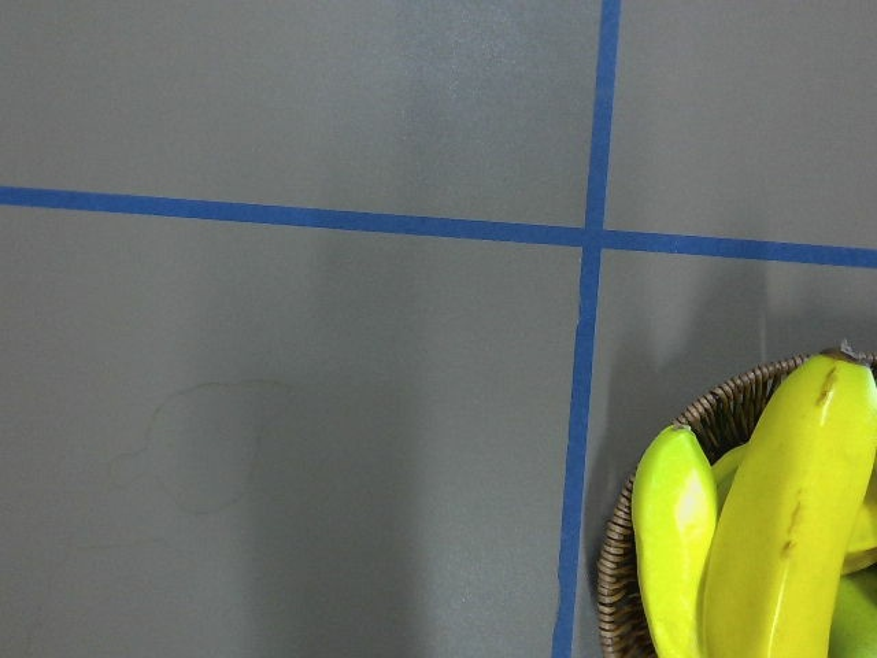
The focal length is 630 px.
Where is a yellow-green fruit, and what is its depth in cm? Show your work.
Position in the image: (674, 485)
Opposite edges: (635, 541), (710, 541)
Span in the image = 710 − 635 = 75 px
Real span ≈ 3.1 cm
Depth = focal length × real span ÷ span in the image = 630 × 3.1 ÷ 75 = 26.0 cm
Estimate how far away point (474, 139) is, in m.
0.35
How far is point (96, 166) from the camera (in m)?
0.35
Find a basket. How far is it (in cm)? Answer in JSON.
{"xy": [722, 417], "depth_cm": 30.6}
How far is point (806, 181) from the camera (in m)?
0.34
